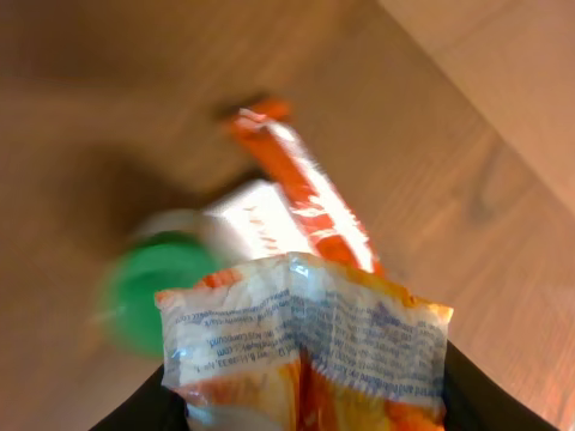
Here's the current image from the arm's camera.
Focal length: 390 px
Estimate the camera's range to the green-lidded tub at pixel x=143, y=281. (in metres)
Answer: It's 0.214 metres away.
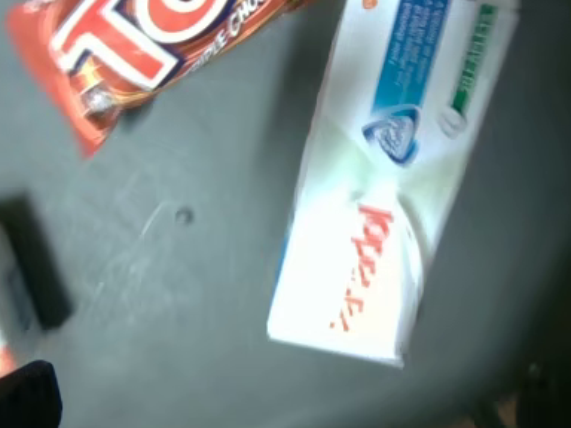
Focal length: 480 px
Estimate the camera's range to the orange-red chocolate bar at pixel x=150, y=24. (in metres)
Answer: It's 0.137 metres away.
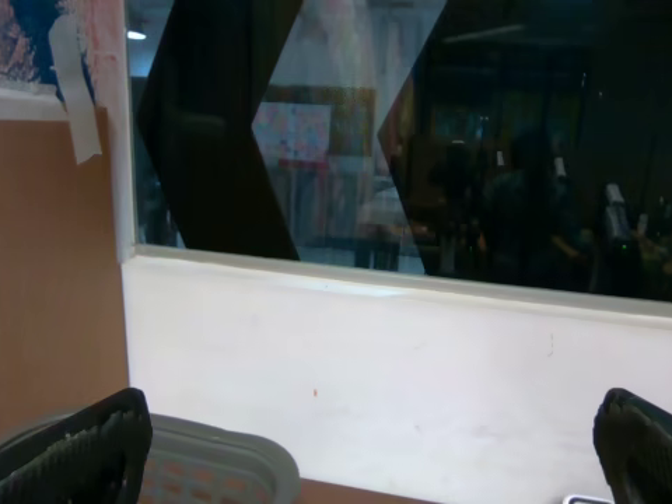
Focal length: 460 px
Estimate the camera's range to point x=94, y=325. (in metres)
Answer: It's 0.754 metres away.
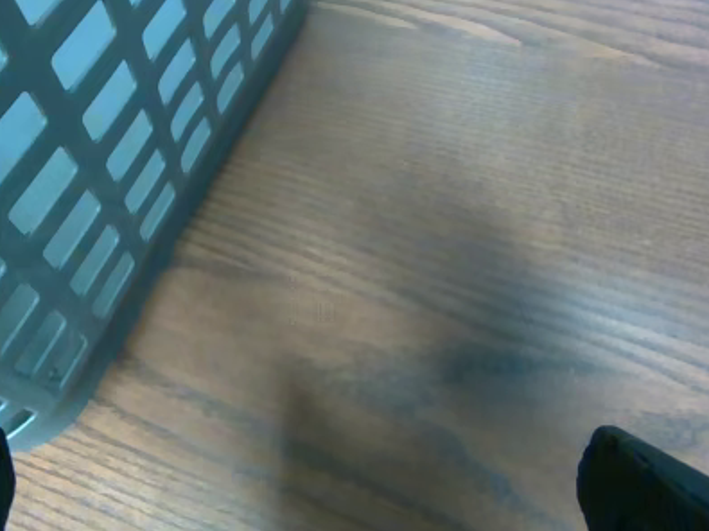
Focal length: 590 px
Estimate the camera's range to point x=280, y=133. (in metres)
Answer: It's 0.315 metres away.
